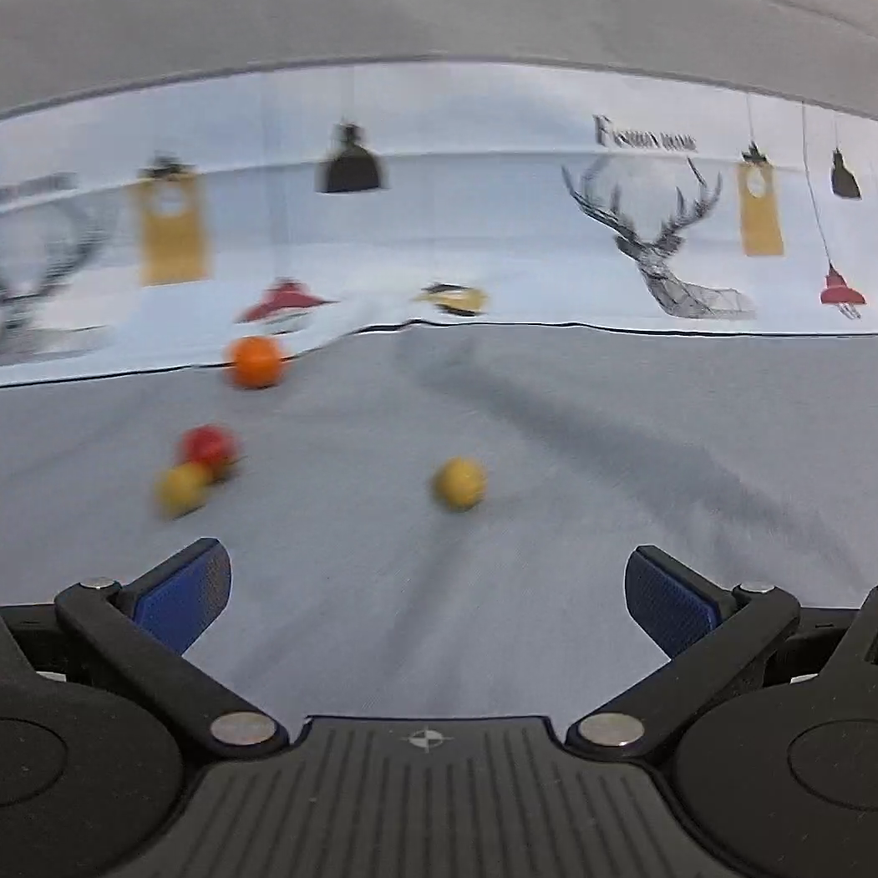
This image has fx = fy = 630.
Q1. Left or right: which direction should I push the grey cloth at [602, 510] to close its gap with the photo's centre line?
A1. left

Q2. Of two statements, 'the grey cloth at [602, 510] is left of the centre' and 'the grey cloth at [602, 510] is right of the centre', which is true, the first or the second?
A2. the second

